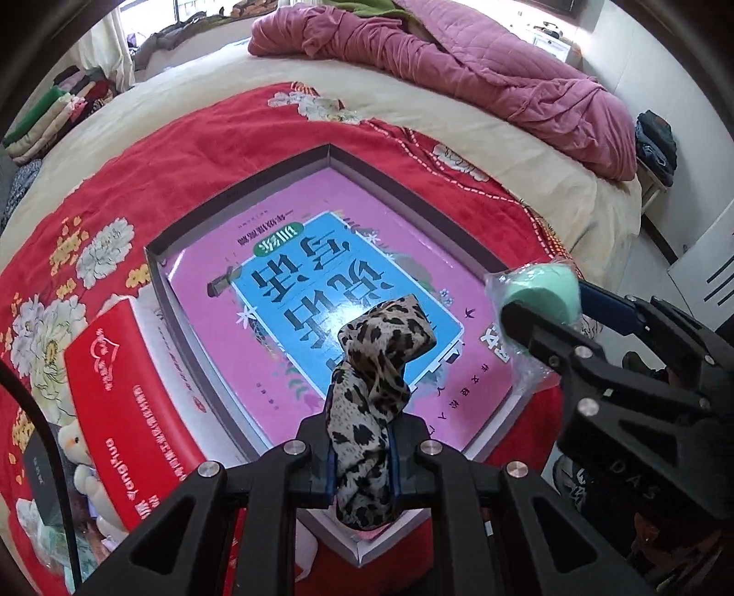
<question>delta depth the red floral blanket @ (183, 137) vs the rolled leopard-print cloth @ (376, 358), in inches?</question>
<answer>9.3 in</answer>
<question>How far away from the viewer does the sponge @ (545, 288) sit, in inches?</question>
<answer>4.3 in</answer>
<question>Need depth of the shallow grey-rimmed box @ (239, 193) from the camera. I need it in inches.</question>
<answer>9.5 in</answer>
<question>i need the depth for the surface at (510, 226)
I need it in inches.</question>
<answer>10.8 in</answer>
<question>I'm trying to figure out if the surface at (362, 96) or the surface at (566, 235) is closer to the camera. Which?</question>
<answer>the surface at (566, 235)</answer>
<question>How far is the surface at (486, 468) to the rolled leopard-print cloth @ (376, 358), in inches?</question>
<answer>1.9 in</answer>
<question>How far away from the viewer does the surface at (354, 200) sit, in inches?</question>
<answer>10.5 in</answer>
